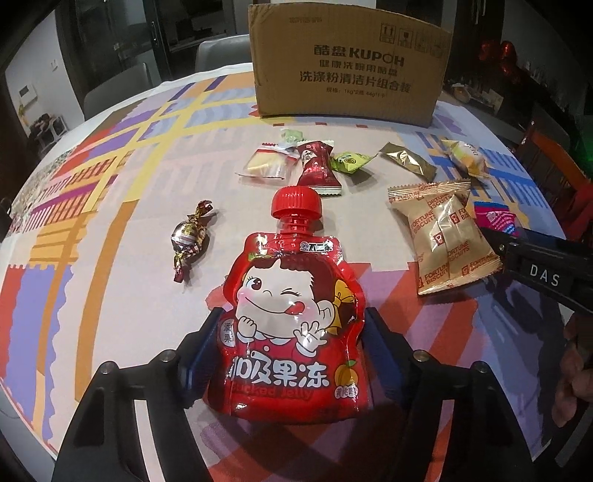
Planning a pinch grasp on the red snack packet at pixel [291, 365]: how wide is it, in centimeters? 7 centimeters
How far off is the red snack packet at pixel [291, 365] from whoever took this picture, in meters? 0.09 meters
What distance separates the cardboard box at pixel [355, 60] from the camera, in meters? 0.17 meters
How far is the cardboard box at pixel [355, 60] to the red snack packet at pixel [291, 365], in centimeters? 28 centimeters
